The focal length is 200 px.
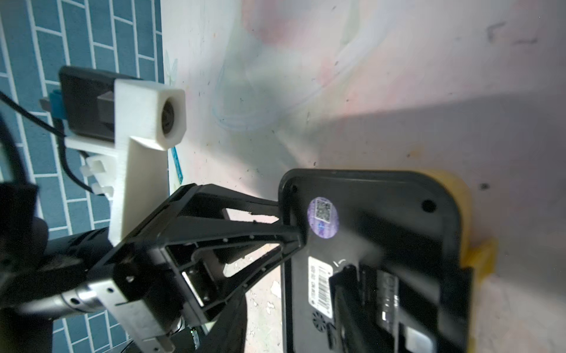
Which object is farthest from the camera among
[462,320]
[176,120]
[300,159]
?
[300,159]

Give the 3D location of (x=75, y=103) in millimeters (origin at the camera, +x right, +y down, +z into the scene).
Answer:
(-128, -45, 121)

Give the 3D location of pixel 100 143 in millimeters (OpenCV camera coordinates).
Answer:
(-118, -23, 126)

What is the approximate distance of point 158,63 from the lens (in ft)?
1.77

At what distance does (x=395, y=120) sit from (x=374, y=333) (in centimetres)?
10.2

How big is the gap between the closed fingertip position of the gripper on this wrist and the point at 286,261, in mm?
44

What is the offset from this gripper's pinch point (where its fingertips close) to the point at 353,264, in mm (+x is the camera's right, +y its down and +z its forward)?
(36, -9, 13)

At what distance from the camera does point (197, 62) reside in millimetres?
336

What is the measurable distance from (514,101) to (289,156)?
13.8 centimetres

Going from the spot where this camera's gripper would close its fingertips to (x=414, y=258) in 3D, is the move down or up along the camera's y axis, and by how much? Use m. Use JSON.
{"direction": "up", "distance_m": 0.020}

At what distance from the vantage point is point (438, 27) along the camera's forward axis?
0.10 m

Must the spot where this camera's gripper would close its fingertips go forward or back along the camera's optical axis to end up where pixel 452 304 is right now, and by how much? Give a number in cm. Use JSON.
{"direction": "back", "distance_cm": 2.1}

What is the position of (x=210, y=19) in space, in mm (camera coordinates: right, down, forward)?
(-109, -219, 287)

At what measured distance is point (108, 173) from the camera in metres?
0.14

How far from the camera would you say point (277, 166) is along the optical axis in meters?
0.20

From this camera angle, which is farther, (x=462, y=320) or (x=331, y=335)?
(x=331, y=335)

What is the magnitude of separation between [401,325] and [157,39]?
71.4 centimetres

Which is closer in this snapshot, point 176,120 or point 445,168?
point 445,168

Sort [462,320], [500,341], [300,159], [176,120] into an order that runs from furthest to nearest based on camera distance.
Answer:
[300,159], [176,120], [500,341], [462,320]

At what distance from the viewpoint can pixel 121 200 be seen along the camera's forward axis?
0.12m

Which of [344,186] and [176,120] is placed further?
[176,120]

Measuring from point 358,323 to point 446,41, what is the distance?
0.416ft

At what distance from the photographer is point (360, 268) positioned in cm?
10.5

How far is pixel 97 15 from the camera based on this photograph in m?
0.44

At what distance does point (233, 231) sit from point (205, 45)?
298mm

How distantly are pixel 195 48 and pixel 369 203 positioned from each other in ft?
1.24

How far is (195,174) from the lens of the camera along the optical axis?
1.289 ft
